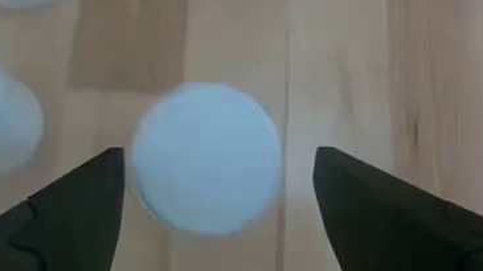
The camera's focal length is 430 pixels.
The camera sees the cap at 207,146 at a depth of 4 inches.
